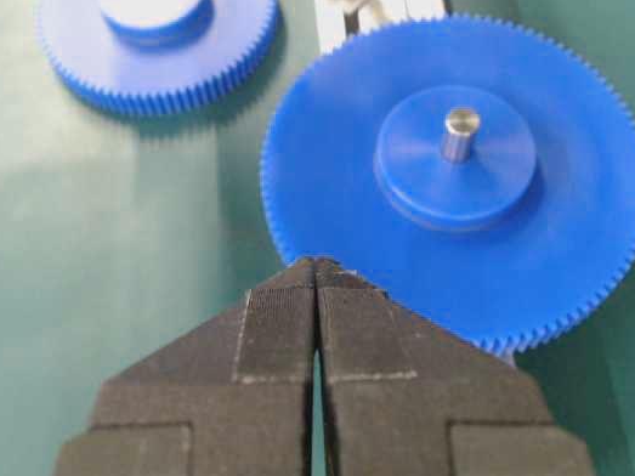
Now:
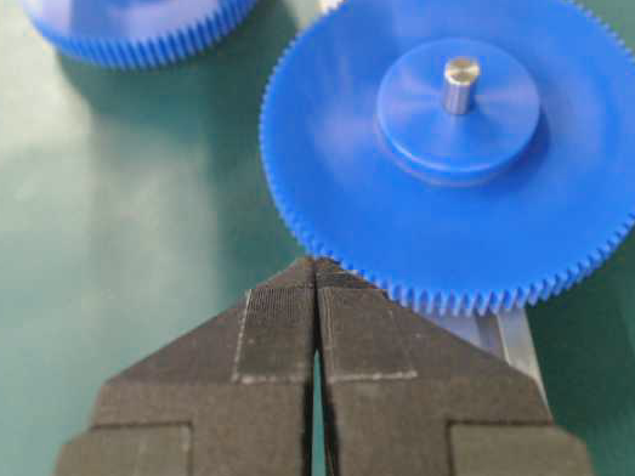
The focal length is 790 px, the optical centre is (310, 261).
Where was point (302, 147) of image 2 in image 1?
[302, 186]
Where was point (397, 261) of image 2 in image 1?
hidden
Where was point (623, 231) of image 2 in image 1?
[613, 284]
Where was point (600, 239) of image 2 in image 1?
[589, 292]
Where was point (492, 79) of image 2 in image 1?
[492, 130]
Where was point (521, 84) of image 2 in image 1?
[519, 134]
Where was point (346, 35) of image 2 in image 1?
[349, 76]
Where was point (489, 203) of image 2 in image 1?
[484, 250]
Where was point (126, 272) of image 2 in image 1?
[121, 298]
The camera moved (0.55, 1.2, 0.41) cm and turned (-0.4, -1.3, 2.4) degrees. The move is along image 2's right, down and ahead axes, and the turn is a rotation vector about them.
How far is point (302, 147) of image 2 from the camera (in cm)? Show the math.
Same point in image 1: (302, 186)
Lens distortion: small
Without the rotation = (302, 186) rotated by (0.4, 1.3, -2.4) degrees = (317, 180)
Parallax in y = 180 - 147 = 33 px
Pixels from centre = 180 - 261 = -81 px
Depth = (focal length * move down - pixels from centre * move ahead) / parallax = (790 * 1.2 - (-81) * 0.41) / 33 = (948 - (-33.21)) / 33 = 981.21 / 33 = 29.7 cm
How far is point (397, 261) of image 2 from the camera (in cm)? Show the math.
Same point in image 1: hidden, so can't triangulate
Depth: about 27.3 cm
